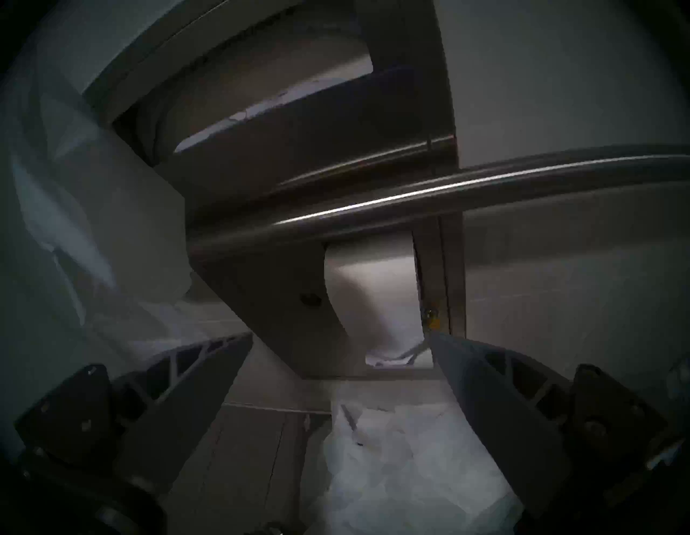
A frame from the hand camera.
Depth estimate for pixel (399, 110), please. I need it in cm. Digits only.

24.0

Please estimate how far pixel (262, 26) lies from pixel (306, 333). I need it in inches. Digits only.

19.6

